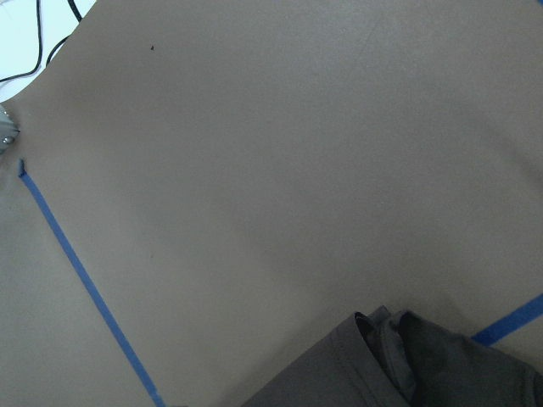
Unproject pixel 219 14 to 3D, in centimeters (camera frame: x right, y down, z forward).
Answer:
(-4.2, -14.7, 30.8)

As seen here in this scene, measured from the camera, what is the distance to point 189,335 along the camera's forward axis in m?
0.320

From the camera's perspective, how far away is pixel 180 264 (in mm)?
323

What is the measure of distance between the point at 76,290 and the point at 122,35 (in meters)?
0.235

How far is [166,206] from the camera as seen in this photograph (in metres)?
0.327

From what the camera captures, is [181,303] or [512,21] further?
[181,303]

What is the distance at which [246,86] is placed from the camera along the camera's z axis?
0.300 meters

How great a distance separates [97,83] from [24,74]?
0.869ft

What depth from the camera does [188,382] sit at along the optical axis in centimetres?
32.0

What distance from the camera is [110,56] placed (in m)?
0.348

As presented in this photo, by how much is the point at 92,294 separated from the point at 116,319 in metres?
0.034

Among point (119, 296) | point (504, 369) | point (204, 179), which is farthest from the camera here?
point (119, 296)

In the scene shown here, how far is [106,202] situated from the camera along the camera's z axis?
13.82 inches

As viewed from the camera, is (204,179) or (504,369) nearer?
(504,369)

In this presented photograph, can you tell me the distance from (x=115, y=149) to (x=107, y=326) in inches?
6.26

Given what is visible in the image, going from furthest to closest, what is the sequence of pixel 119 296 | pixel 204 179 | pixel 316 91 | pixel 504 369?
pixel 119 296 → pixel 204 179 → pixel 316 91 → pixel 504 369

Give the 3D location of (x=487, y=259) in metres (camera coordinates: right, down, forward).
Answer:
(0.132, 0.035, 0.241)

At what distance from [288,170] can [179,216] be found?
101 millimetres

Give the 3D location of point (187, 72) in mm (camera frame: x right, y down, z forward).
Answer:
(-70, -106, 319)

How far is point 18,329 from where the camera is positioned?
39.5cm

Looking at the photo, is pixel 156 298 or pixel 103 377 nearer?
pixel 156 298

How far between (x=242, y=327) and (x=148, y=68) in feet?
0.749

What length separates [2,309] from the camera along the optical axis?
1.325 ft
